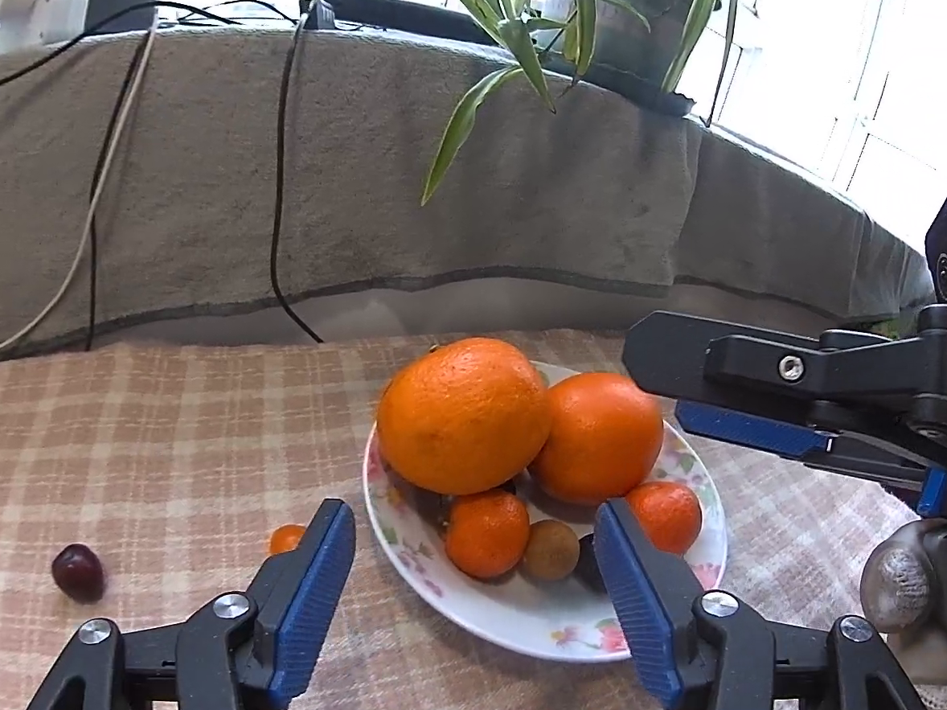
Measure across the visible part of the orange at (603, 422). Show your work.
True size ≈ 6.4 cm
Edges: (585, 503), (615, 373)
Apparent size = √((615 - 585)² + (503 - 373)²) = 133 px
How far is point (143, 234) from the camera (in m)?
0.243
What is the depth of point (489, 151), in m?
0.298
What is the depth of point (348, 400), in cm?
28.1
